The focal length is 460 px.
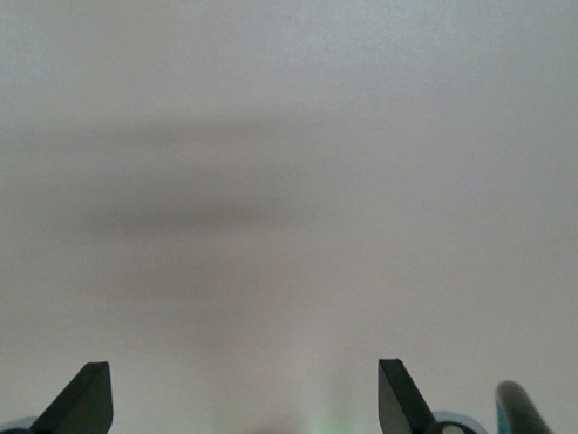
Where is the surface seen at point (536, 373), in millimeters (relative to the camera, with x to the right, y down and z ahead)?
(356, 225, 668)

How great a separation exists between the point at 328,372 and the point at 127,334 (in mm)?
301

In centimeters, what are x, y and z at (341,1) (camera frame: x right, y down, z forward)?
(6.0, -24.6, 51.0)

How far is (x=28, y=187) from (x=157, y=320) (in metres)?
0.25

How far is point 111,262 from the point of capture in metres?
0.62

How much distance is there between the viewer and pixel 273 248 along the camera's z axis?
612mm

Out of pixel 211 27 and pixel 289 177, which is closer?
pixel 211 27

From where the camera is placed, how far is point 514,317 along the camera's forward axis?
63.8 centimetres

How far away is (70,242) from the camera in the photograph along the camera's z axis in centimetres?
61.5

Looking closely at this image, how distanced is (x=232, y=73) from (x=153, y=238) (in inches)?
9.61

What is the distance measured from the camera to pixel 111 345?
26.30 inches

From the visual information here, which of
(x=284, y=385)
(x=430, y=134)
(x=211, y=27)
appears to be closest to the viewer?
(x=211, y=27)

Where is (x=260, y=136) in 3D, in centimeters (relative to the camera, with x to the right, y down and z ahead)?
(-3.5, -10.0, 56.3)

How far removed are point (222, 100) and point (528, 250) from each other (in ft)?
1.45

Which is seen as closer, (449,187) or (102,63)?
(102,63)

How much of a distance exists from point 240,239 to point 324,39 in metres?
0.27

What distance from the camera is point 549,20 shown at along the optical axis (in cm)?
51.4

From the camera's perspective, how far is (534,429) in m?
0.11

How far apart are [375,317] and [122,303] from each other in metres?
0.36

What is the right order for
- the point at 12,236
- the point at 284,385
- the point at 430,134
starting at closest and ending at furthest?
the point at 430,134 → the point at 12,236 → the point at 284,385

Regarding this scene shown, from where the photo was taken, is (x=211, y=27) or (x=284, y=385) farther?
(x=284, y=385)

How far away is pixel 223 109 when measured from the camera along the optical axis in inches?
21.75

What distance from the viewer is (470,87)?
21.24 inches
